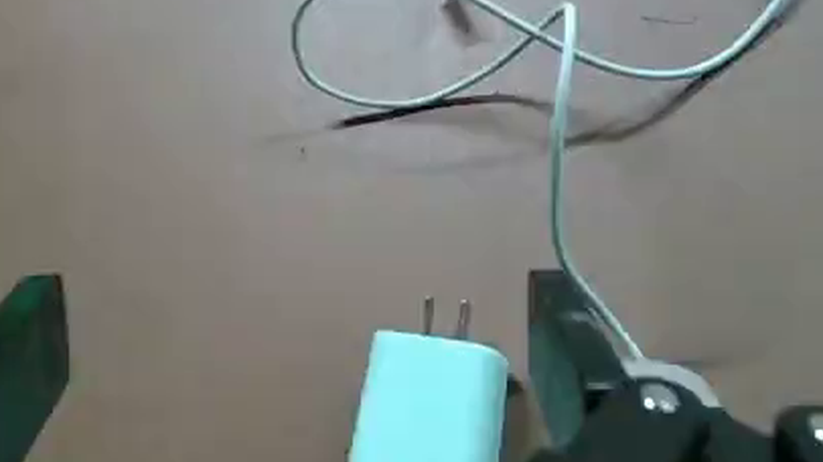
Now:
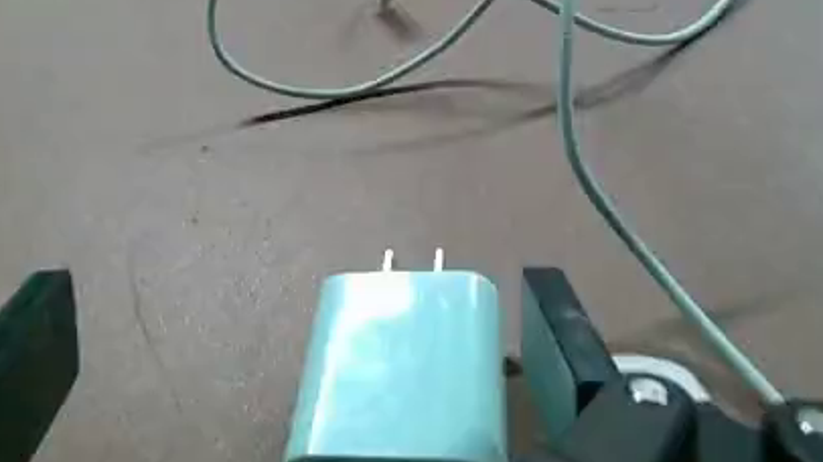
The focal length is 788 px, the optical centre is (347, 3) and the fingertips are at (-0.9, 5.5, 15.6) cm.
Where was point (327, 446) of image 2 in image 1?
out of view
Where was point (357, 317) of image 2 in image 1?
[397, 374]
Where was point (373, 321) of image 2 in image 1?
[409, 380]
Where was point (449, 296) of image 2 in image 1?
[465, 368]
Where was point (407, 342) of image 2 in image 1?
[431, 402]
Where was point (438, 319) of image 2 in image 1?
[455, 386]
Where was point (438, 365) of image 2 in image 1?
[453, 424]
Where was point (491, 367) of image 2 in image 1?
[492, 431]
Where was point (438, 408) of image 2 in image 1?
[451, 458]
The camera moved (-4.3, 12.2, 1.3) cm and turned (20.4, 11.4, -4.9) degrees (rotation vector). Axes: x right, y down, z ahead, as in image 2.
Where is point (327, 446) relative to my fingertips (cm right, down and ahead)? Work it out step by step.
In image 1: out of view, so can't triangulate
Depth ≈ 15.0 cm
Right of the camera = (x - centre x) * depth / focal length = (327 - 347) * 15.0 / 788 = -0.4 cm
Down from the camera = (y - centre y) * depth / focal length = (446 - 3) * 15.0 / 788 = 8.4 cm
Offset = (right, down, depth) - fingertips = (-0.4, 8.4, 15.0) - (-0.9, 5.5, 15.6) = (0.5, 2.9, -0.6) cm
Would the fingertips close on that exact spot? no
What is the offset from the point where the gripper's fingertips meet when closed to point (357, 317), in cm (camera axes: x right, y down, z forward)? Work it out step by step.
In image 1: (397, 374)
Lens distortion: small
With the camera's turn undone = (397, 374) rotated by (-20.4, -11.4, 4.9) degrees = (172, 814)
Disparity in y = 814 - 317 = 497 px
Pixels from centre = 814 - 3 = 811 px
Depth = (focal length * move down - pixels from centre * move ahead) / disparity = (788 * 12.2 - 811 * 1.3) / 497 = (9613.6 - 1054.3) / 497 = 8559.3 / 497 = 17.2 cm
Right of the camera = (x - centre x) * depth / focal length = (357 - 347) * 17.2 / 788 = 0.2 cm
Down from the camera = (y - centre y) * depth / focal length = (317 - 3) * 17.2 / 788 = 6.9 cm
Offset = (right, down, depth) - fingertips = (0.2, 6.9, 17.2) - (-0.9, 5.5, 15.6) = (1.1, 1.4, 1.6) cm
Would the fingertips close on that exact spot? maybe
